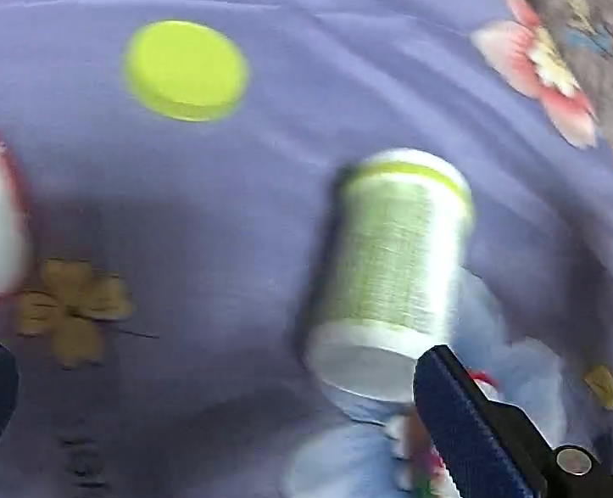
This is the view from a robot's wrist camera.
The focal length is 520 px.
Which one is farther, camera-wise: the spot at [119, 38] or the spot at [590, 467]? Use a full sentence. Checking the spot at [119, 38] against the spot at [590, 467], the farther from the camera turns out to be the spot at [119, 38].
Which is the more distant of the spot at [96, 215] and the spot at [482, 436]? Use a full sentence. Of the pair the spot at [96, 215] and the spot at [482, 436], the one farther out is the spot at [96, 215].
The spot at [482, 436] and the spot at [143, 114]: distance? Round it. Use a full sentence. The Euclidean distance from the spot at [482, 436] to the spot at [143, 114] measures 18 cm.
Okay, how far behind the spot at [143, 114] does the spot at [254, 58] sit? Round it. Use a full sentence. The spot at [254, 58] is farther from the camera than the spot at [143, 114] by 4 cm.
